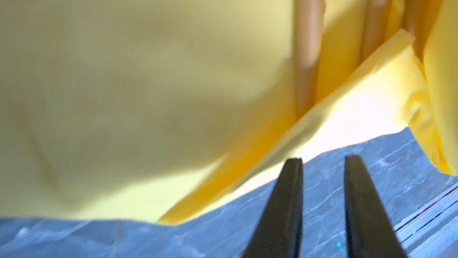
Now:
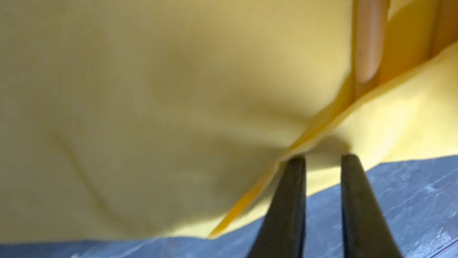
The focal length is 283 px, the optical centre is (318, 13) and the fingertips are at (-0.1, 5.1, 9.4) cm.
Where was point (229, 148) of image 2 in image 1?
[181, 133]
